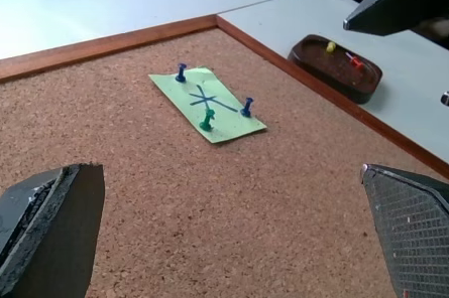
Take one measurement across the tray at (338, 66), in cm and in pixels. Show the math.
Physical size ≈ 9.0 cm
Endpoints: (299, 41), (374, 89)
Size in the image = √((374 − 299)² + (89 − 41)²) = 89 px
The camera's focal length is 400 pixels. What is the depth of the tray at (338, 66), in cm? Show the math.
Depth = focal length × physical size / size in the image = 400 × 9.0 / 89 = 40.4 cm
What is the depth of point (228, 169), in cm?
23.5
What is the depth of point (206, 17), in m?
0.39
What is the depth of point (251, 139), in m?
0.26
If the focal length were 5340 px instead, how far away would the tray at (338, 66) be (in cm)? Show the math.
Depth = focal length × physical size / size in the image = 5340 × 9.0 / 89 = 540.0 cm
